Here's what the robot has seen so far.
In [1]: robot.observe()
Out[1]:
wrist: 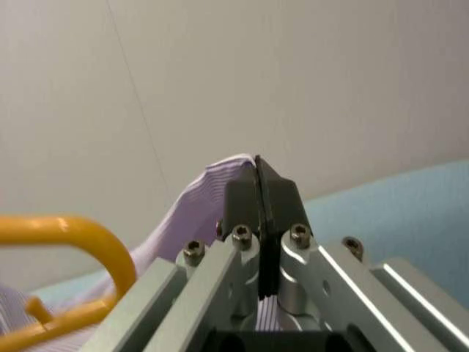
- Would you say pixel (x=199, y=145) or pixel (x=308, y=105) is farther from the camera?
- pixel (x=199, y=145)
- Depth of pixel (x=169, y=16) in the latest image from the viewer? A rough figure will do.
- 49 cm
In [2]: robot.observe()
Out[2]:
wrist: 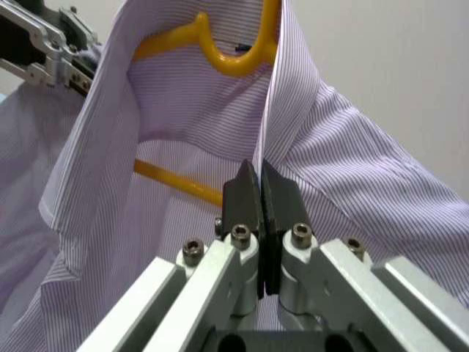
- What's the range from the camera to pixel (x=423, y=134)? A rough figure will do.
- 48 cm
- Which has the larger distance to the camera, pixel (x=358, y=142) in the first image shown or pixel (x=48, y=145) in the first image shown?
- pixel (x=48, y=145) in the first image shown
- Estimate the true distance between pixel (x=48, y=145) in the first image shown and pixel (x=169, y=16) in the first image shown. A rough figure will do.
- 47 cm
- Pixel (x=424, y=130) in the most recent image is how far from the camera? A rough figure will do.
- 48 cm
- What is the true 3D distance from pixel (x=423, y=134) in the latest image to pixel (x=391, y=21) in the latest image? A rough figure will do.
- 19 cm
